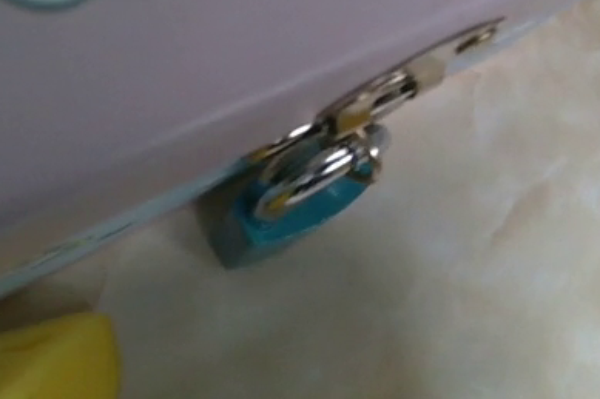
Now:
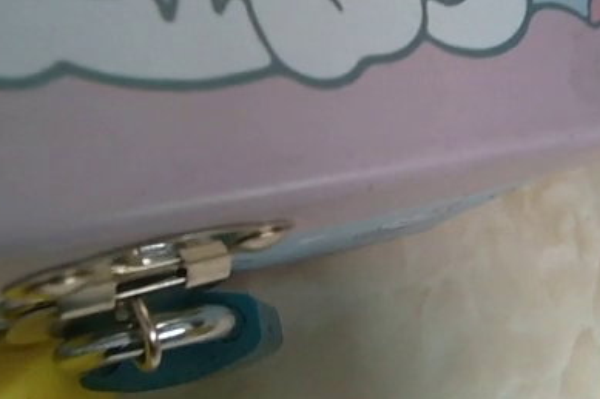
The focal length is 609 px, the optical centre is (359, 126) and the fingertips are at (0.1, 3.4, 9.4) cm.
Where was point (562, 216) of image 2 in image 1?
out of view
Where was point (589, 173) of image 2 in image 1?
out of view
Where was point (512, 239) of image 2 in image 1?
[561, 41]
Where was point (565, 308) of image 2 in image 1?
out of view
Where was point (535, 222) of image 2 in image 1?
[585, 27]
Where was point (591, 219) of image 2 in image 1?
out of view
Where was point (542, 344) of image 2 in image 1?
[589, 133]
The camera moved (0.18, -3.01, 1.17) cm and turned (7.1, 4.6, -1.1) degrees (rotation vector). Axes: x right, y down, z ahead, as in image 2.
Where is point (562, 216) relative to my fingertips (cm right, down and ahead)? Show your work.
Match in image 1: out of view, so can't triangulate
Estimated depth ≈ 16.3 cm
Right of the camera = (x - centre x) · depth / focal length = (562 - 359) · 16.3 / 609 = 5.4 cm
Down from the camera = (y - centre y) · depth / focal length = (216 - 126) · 16.3 / 609 = 2.4 cm
From the fingertips = (right, down, depth) - fingertips = (5.4, 2.4, 16.3) - (0.1, 3.4, 9.4) = (5.3, -1.0, 6.9) cm
Between the fingers? no
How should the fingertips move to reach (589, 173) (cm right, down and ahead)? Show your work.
Match in image 1: out of view, so can't triangulate
Estimated depth ≈ 17.5 cm
Right of the camera = (x - centre x) · depth / focal length = (589 - 359) · 17.5 / 609 = 6.6 cm
Down from the camera = (y - centre y) · depth / focal length = (173 - 126) · 17.5 / 609 = 1.4 cm
From the fingertips = (right, down, depth) - fingertips = (6.6, 1.4, 17.5) - (0.1, 3.4, 9.4) = (6.5, -2.0, 8.1) cm
Between the fingers? no
